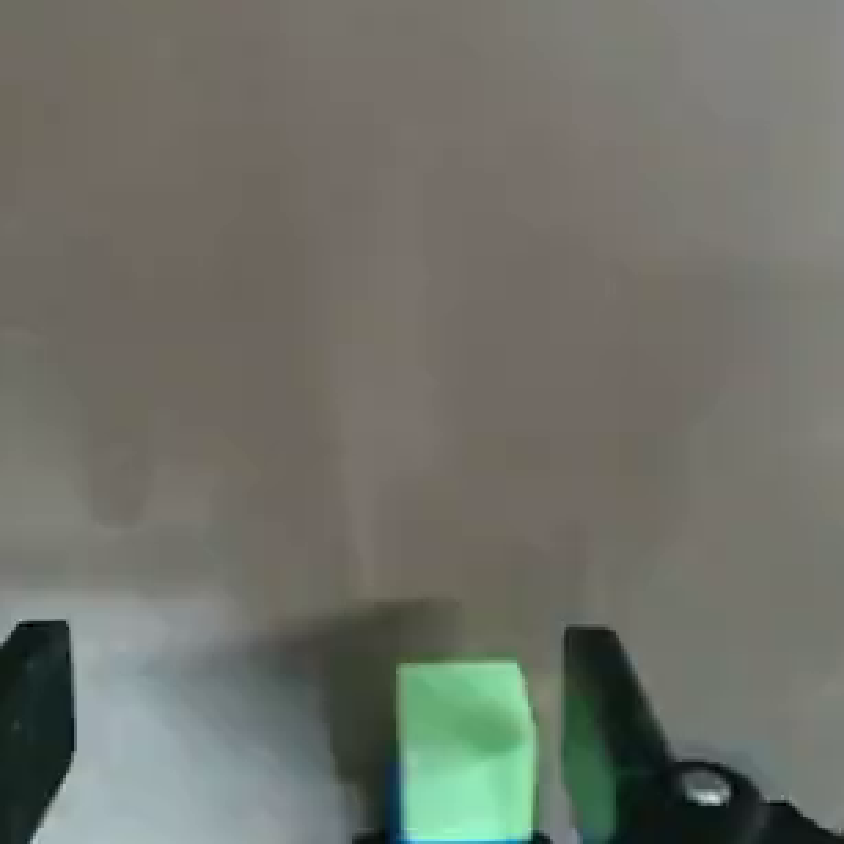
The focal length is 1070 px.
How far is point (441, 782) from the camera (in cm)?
14.3
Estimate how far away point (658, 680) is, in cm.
17.9
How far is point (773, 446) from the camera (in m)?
0.165
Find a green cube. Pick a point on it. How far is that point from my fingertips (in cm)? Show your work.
Where the fingertips would meet: pixel (322, 661), depth ≈ 15.6 cm
Green cube: pixel (468, 738), depth ≈ 14.4 cm
Ahead = object depth - fingertip depth = 14.4 - 15.6 = -1.2 cm
Right of the fingertips ≈ 2.0 cm
Down from the fingertips ≈ 0.7 cm
Straight-line distance = √(ahead² + right² + down²) = √((-1.2)² + 2.0² + 0.7²) = 2.4 cm
